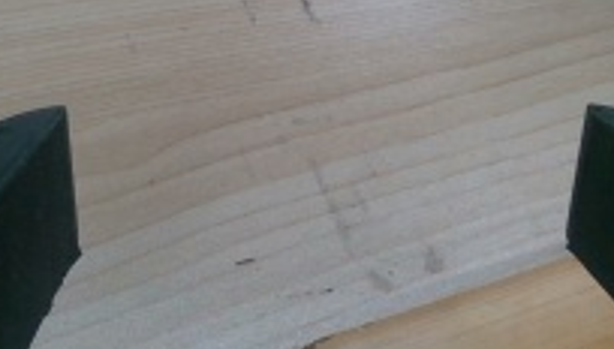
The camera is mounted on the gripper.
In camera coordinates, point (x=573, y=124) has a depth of 0.22 m.
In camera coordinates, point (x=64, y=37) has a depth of 0.21 m.
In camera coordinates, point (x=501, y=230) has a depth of 0.19 m.
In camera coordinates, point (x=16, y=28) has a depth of 0.20 m.
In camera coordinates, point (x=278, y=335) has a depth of 0.17 m.
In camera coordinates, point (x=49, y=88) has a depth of 0.19 m.
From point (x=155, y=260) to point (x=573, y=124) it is 0.14 m.
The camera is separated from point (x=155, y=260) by 0.17 m.
